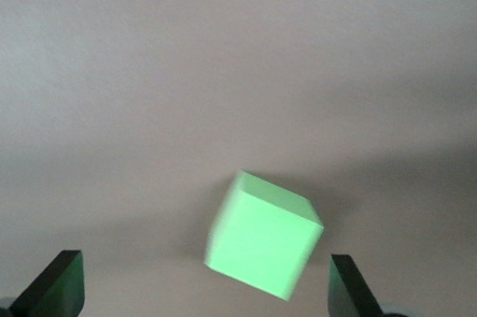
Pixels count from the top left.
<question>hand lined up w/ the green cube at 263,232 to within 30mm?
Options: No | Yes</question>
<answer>No</answer>
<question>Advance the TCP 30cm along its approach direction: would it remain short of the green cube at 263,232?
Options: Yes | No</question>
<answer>No</answer>
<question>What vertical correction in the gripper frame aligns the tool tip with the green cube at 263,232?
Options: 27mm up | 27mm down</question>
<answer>27mm down</answer>
